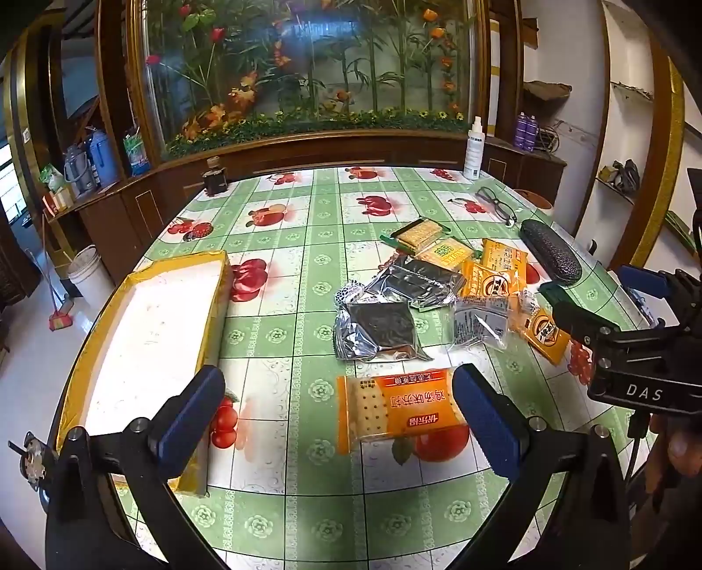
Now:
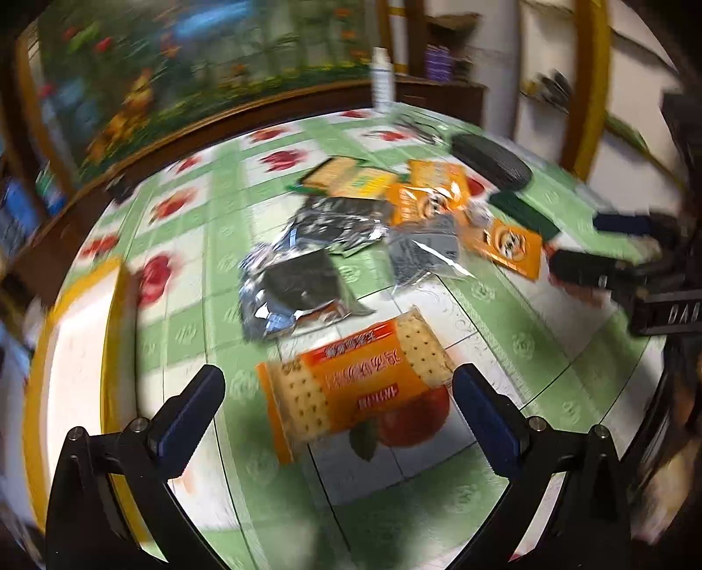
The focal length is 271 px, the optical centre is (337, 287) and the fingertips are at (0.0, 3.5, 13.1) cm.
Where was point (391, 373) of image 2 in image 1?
[436, 406]
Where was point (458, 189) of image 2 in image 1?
[518, 276]
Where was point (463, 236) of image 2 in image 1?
[511, 319]
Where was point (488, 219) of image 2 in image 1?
[534, 308]
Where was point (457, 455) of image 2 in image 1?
[463, 478]
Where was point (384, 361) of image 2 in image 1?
[433, 396]
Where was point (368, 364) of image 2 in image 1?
[422, 395]
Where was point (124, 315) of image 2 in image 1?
[221, 303]
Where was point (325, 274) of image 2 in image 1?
[405, 323]
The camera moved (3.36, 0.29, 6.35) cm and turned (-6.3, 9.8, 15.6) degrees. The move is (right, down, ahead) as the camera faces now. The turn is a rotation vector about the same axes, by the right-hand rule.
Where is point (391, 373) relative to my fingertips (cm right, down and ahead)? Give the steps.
Same point in image 1: (436, 406)
Lens distortion: too large to triangulate
Depth ≈ 15.1 cm
Right of the camera ≈ 3.1 cm
Down from the camera ≈ 5.1 cm
From the fingertips = (right, down, depth) − fingertips = (3.1, 5.1, 15.1) − (0.0, 3.5, 13.1) = (3.1, 1.6, 2.0) cm
Between the fingers? no
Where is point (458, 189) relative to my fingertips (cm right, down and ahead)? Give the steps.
Same point in image 1: (518, 276)
Lens distortion: too large to triangulate
Depth ≈ 27.2 cm
Right of the camera ≈ 13.8 cm
Down from the camera ≈ -11.2 cm
From the fingertips = (right, down, depth) − fingertips = (13.8, -11.2, 27.2) − (0.0, 3.5, 13.1) = (13.8, -14.7, 14.1) cm
Between the fingers? no
